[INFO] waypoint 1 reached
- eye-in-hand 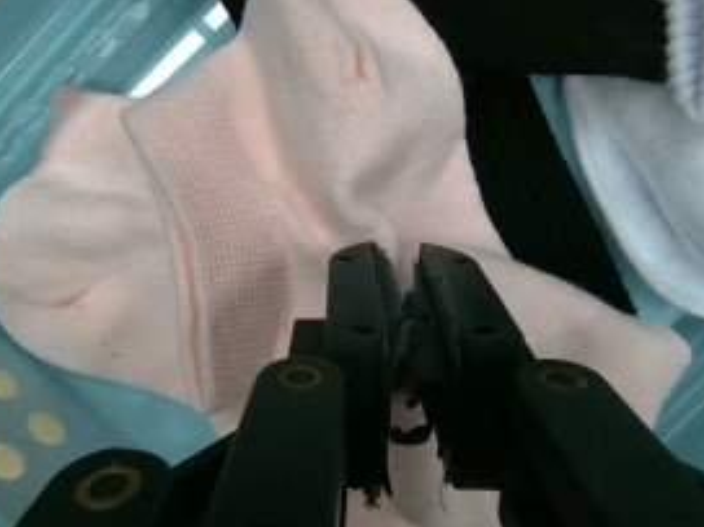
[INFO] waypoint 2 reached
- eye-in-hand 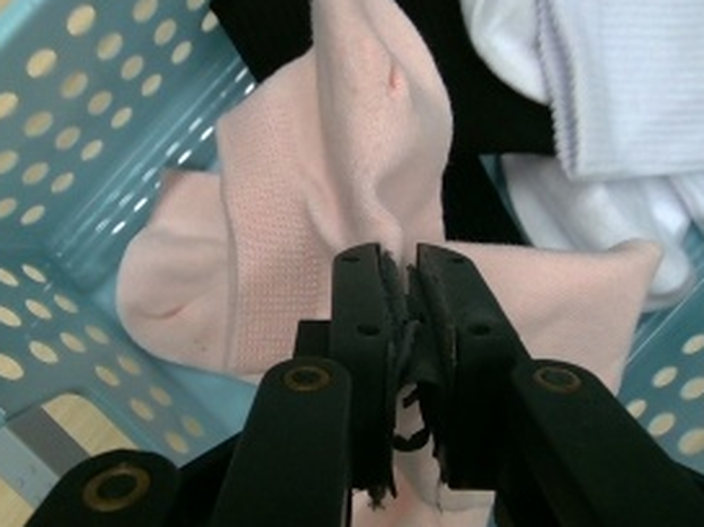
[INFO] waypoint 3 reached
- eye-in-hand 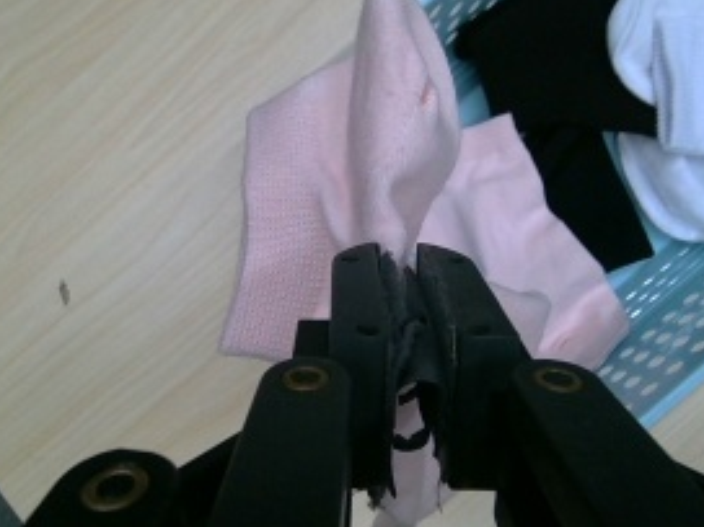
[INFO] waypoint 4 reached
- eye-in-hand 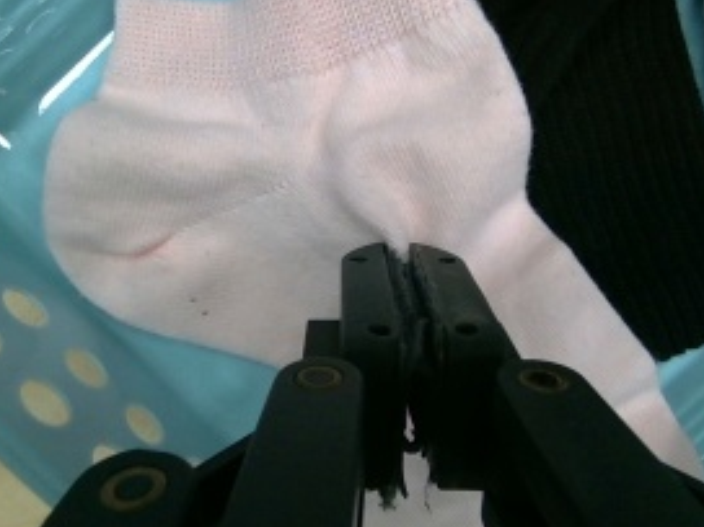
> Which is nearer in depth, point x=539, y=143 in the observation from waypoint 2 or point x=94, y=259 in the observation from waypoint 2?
point x=539, y=143 in the observation from waypoint 2
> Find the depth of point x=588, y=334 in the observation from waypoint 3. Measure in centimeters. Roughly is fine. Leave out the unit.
31
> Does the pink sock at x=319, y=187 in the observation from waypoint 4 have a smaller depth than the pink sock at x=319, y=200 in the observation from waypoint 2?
yes
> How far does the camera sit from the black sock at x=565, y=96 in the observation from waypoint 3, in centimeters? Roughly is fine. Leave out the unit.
31
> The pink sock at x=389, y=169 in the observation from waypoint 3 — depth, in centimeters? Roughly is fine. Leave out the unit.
12
